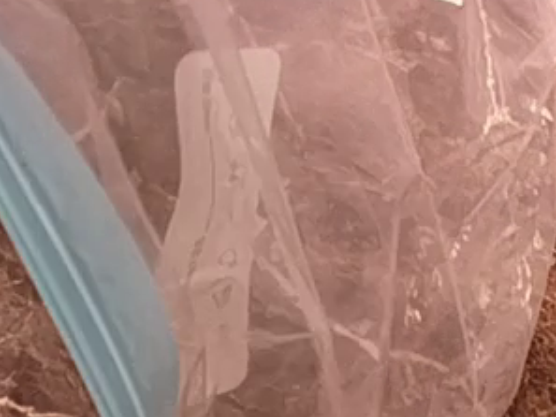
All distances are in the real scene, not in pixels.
distance from the spot at pixel (424, 268) to the spot at pixel (399, 163) is roughly two inches
Of the spot at pixel (399, 163) and the spot at pixel (68, 371), the one with the larger depth is the spot at pixel (399, 163).
In camera coordinates, the spot at pixel (478, 322) has a depth of thirteen inches.
The estimated depth of the spot at pixel (425, 331) from the camera is twelve inches.
